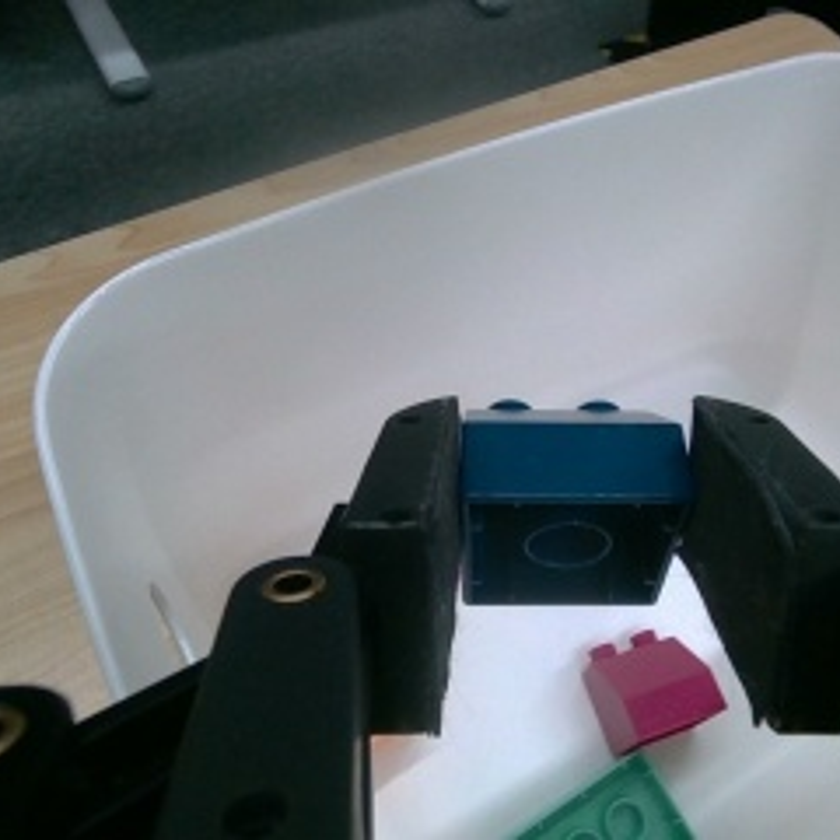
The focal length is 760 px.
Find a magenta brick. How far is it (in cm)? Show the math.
Location: (652, 691)
Endpoints: (596, 706), (704, 665)
Span in pixels = sqrt((704 - 596)**2 + (706 - 665)**2) = 116 px
Actual span ~ 3.8 cm
Distance from the camera = focal length * actual span / span in pixels = 760 * 3.8 / 116 = 24.9 cm
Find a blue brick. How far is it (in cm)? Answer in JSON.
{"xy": [568, 502], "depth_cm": 9.7}
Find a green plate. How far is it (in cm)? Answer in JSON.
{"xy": [617, 806], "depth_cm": 23.5}
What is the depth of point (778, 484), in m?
0.08
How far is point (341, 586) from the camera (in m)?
0.07
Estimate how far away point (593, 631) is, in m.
0.27
